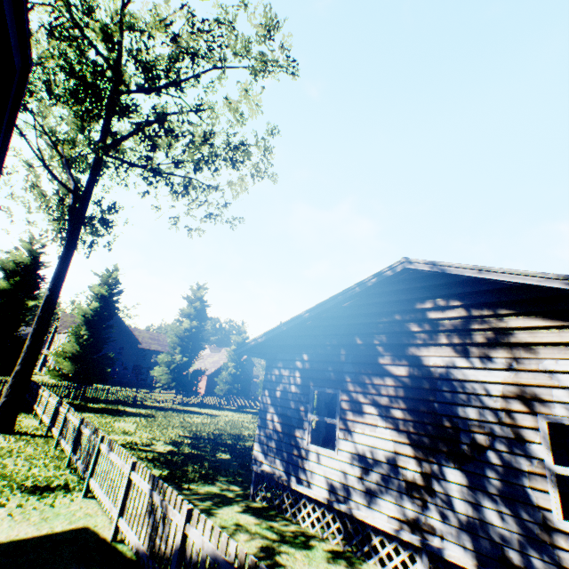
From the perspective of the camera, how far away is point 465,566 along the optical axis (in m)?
4.83

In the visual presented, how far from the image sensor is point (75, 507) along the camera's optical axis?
22.1 ft

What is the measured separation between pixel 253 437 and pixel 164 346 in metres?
54.5

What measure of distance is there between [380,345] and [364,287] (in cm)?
153

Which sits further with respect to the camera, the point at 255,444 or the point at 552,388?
the point at 255,444

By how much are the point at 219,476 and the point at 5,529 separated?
5.98m

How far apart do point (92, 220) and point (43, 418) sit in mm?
10579

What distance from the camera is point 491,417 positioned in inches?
209

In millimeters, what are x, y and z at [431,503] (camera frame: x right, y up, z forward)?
(2847, -4240, 5504)

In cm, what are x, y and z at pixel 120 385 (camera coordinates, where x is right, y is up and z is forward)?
(-2625, -1615, 4553)

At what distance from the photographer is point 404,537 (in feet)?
18.2

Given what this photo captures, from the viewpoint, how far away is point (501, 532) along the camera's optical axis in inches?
187

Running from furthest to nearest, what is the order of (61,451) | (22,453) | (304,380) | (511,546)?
1. (61,451)
2. (22,453)
3. (304,380)
4. (511,546)

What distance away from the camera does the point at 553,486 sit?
454 centimetres

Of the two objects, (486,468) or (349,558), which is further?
(349,558)

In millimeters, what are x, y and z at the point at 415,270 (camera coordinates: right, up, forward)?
(3340, 351, 7246)

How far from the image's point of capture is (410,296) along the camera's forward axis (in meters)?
7.12

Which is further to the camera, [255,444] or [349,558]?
[255,444]

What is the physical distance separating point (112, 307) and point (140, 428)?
15.3m

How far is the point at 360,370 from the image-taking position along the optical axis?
7.41 meters

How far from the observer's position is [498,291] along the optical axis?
5.87 metres

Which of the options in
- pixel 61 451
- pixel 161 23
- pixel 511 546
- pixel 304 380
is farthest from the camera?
pixel 161 23

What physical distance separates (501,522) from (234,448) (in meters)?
12.0
